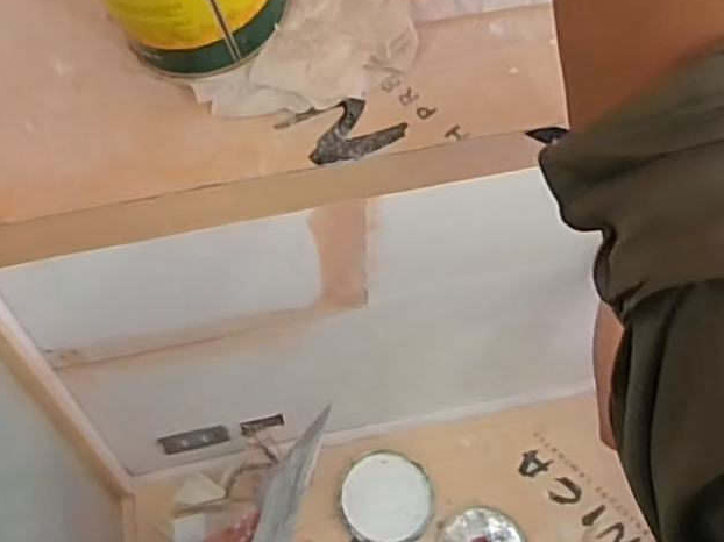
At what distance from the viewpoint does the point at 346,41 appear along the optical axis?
448 mm

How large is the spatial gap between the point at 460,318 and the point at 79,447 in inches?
27.74

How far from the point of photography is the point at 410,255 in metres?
1.401

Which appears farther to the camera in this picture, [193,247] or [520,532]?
[520,532]

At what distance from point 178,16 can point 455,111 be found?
166 millimetres

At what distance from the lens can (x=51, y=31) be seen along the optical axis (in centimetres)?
45.9

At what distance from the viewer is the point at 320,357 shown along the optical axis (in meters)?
1.381

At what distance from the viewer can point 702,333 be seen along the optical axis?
25.7 centimetres

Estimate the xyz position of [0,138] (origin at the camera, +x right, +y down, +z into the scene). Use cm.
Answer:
(-20.7, -7.6, 41.5)

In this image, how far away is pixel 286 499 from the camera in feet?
1.577

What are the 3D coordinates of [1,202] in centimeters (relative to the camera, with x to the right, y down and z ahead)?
(-19.6, -3.7, 39.5)

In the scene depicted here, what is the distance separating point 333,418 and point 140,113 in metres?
1.048

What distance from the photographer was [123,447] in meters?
1.337

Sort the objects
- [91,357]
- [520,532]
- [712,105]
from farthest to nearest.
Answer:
[520,532]
[91,357]
[712,105]

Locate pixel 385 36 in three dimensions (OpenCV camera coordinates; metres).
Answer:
(0.014, -0.144, 0.452)

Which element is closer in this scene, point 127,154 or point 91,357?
point 127,154

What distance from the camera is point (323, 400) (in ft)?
4.577

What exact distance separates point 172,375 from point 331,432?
324 millimetres

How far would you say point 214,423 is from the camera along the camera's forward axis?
1.353 meters

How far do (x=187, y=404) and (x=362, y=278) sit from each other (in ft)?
1.587

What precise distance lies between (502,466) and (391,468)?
0.666ft

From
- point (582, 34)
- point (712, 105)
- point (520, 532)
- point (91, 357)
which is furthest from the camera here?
point (520, 532)

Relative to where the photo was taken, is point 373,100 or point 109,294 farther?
point 109,294
